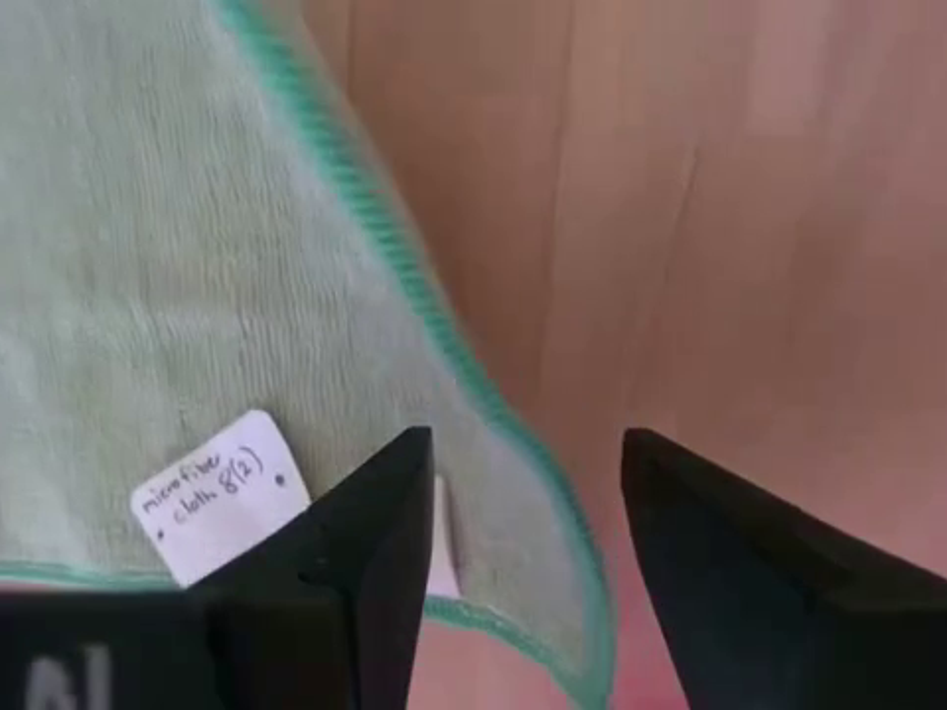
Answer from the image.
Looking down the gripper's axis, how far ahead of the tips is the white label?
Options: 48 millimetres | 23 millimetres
48 millimetres
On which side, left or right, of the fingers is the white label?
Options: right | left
left
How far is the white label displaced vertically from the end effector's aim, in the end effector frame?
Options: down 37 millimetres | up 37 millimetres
down 37 millimetres
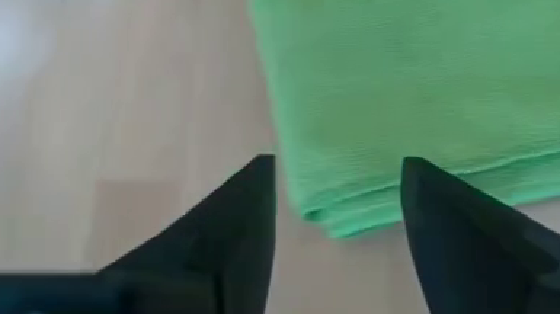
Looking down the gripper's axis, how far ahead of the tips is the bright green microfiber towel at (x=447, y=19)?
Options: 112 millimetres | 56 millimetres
112 millimetres
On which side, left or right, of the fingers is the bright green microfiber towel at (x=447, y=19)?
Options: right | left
right
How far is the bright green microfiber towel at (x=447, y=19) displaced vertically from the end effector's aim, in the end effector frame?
up 18 millimetres
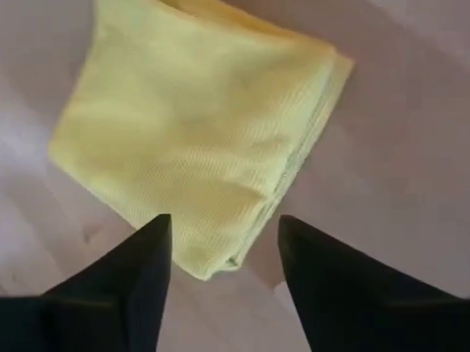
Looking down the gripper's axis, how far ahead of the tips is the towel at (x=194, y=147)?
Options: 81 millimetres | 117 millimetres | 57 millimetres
81 millimetres
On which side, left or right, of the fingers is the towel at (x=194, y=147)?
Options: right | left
left
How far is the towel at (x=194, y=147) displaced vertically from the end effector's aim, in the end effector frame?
up 7 millimetres
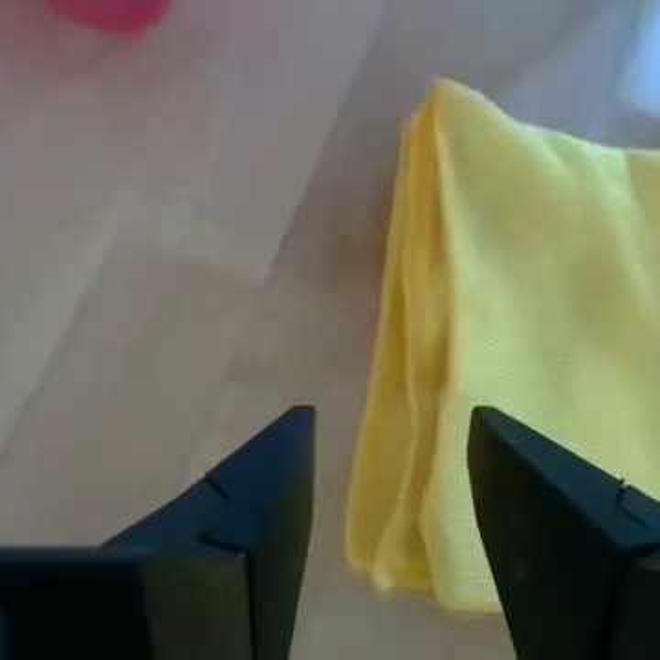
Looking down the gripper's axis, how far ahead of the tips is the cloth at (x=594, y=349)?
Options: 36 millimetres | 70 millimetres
70 millimetres
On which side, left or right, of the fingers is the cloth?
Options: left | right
right
